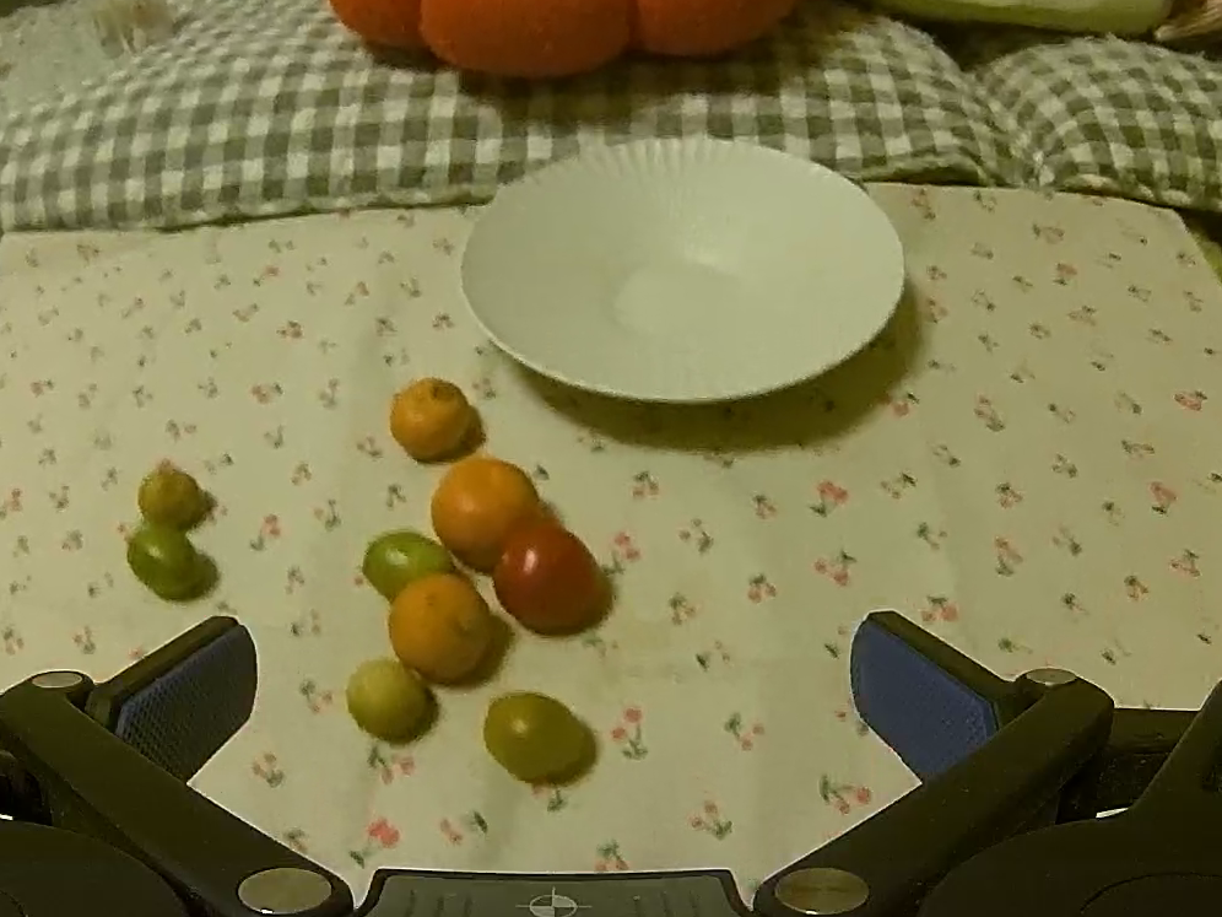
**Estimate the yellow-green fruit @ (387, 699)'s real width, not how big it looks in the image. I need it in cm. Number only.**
3.0

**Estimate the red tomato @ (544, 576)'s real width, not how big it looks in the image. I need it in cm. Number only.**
4.2

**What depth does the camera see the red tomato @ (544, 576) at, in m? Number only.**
0.317

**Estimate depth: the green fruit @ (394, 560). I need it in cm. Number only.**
33.3

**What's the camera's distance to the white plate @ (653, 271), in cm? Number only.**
47.2

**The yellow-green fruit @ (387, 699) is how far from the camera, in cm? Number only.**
29.3

